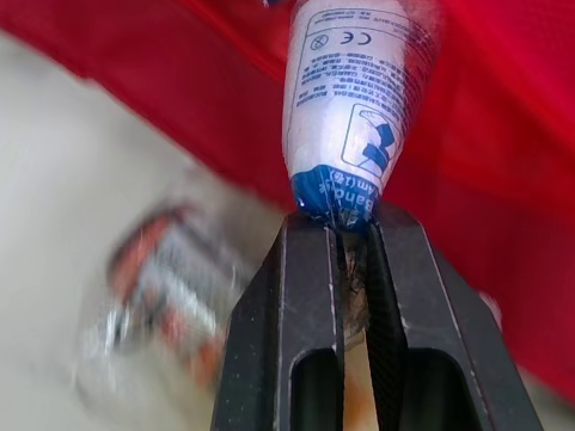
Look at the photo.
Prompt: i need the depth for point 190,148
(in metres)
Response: Roughly 0.126 m

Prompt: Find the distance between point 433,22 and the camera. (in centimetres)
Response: Roughly 10.5 cm

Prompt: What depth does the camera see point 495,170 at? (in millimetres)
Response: Roughly 109 mm

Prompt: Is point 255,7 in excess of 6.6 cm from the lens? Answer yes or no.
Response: Yes

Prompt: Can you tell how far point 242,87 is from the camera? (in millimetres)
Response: Roughly 127 mm

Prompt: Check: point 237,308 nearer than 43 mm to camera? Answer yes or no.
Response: No

